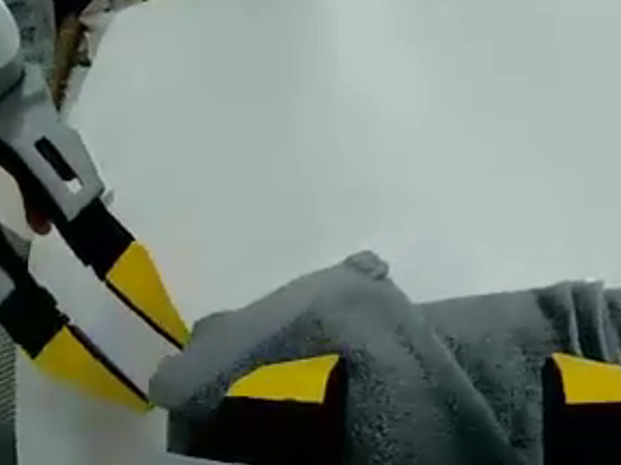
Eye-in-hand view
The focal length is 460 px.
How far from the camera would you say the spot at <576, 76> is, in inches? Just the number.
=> 11.3
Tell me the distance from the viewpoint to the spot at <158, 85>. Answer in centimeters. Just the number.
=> 42.5
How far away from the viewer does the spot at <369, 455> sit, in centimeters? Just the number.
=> 13.4
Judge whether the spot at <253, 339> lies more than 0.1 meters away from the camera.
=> yes
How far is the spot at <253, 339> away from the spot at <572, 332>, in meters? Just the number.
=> 0.111
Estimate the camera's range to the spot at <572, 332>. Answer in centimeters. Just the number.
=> 14.2
